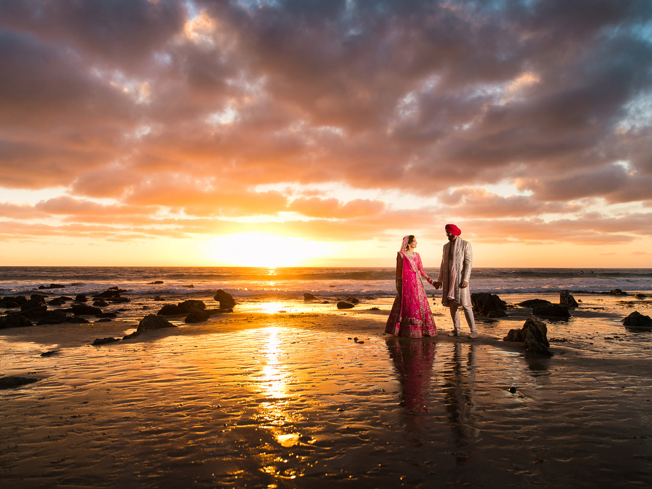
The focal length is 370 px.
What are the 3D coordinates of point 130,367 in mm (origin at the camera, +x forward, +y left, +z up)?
(6299, 3297, -2087)

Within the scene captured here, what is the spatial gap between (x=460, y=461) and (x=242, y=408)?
2357 millimetres

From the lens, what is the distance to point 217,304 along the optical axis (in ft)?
70.0

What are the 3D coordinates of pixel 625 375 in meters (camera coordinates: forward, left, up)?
(5.42, -4.54, -1.99)

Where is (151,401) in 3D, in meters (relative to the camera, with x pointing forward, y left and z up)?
(4.46, 2.08, -1.89)

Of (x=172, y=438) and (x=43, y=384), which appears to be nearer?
(x=172, y=438)

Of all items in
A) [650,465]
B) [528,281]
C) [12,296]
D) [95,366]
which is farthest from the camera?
[528,281]

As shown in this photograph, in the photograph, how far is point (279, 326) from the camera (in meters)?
11.3

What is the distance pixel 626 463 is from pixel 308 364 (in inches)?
171

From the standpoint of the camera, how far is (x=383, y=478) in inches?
105

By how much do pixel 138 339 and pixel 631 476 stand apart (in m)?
9.64

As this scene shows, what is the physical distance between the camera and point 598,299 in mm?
22693

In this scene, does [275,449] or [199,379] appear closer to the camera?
[275,449]

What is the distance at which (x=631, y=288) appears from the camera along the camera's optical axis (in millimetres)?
33383

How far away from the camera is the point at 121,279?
5519 centimetres

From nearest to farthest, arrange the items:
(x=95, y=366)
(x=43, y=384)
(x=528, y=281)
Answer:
(x=43, y=384)
(x=95, y=366)
(x=528, y=281)

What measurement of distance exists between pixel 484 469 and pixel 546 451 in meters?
0.71

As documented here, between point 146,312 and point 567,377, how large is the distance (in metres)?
17.6

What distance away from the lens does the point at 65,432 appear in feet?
11.9

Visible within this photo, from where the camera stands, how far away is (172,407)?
4.23 m

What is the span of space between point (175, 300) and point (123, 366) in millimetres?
19523

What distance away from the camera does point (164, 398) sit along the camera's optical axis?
4.56 m

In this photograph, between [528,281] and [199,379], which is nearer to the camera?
[199,379]
